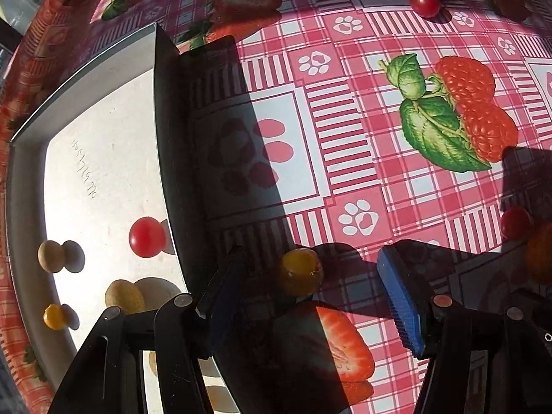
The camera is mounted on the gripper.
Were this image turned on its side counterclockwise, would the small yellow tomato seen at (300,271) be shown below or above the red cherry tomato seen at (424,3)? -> Below.
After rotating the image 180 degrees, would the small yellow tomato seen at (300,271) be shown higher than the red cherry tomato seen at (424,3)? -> Yes.
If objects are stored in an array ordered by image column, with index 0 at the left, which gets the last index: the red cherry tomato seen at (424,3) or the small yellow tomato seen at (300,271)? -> The red cherry tomato.
